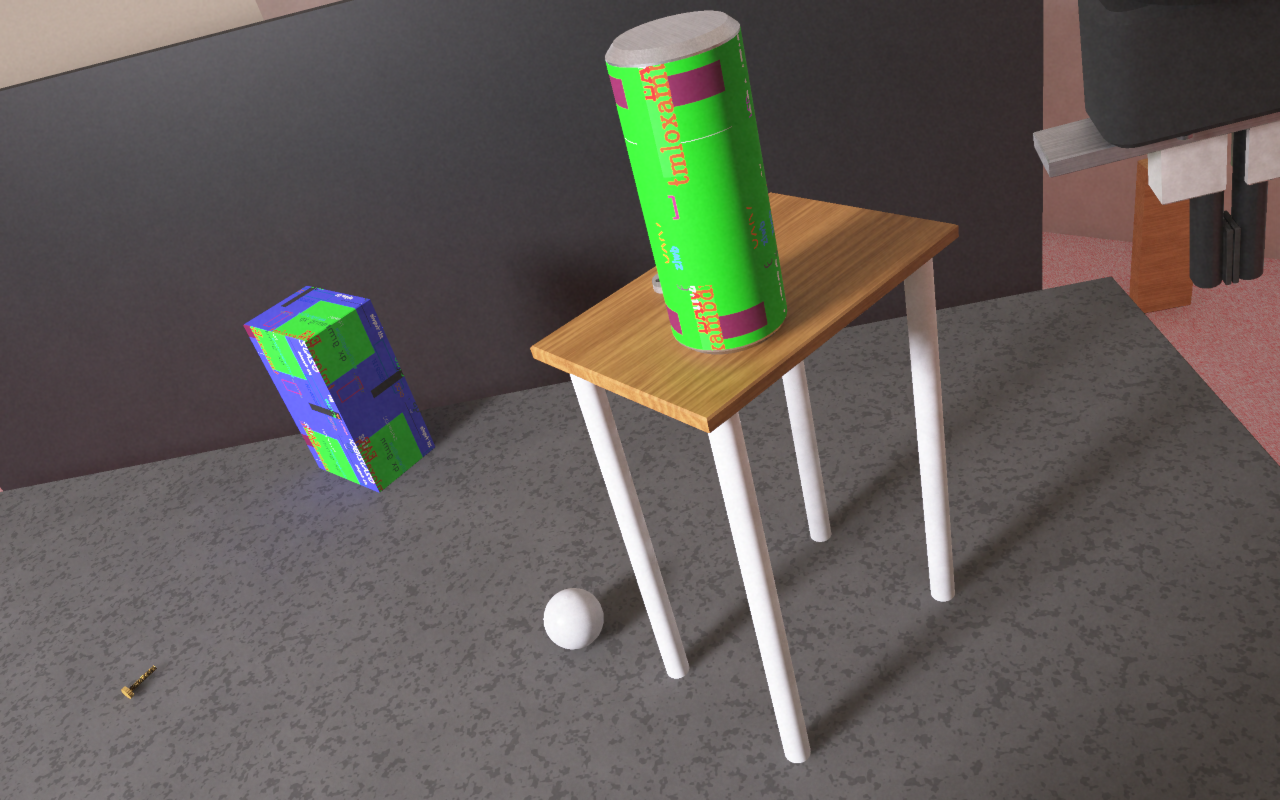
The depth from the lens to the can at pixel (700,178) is 36.9 cm.
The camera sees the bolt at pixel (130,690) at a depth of 69.5 cm.
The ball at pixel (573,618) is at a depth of 61.4 cm.
